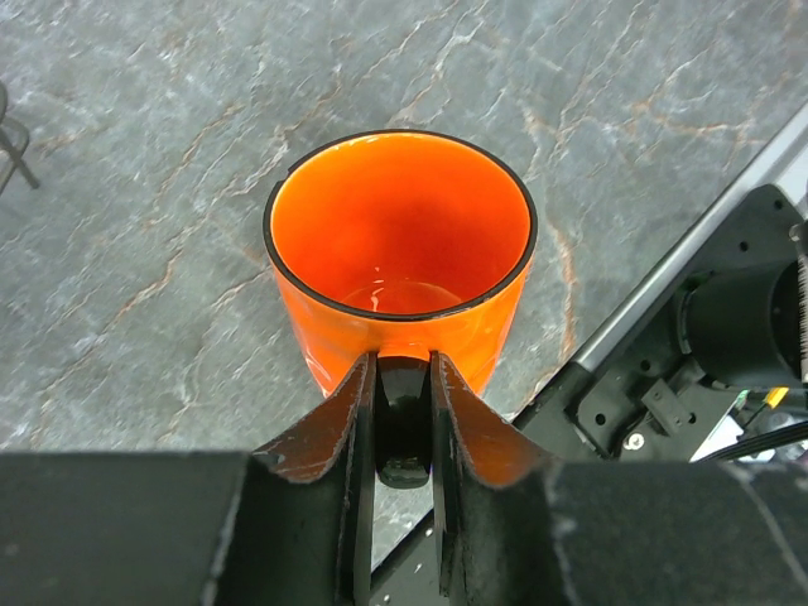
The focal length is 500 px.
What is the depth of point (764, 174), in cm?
31.3
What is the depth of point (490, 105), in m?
0.273
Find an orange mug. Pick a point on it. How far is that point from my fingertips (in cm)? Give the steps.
Where the fingertips would meet: at (405, 366), depth ≈ 14.9 cm
Orange mug: at (399, 232), depth ≈ 21.1 cm
Ahead = object depth - fingertip depth = 21.1 - 14.9 = 6.2 cm
Right of the fingertips ≈ -0.3 cm
Down from the fingertips ≈ -4.9 cm
Straight-line distance = √(ahead² + right² + down²) = √(6.2² + (-0.3)² + (-4.9)²) = 7.9 cm
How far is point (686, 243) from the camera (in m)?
0.292
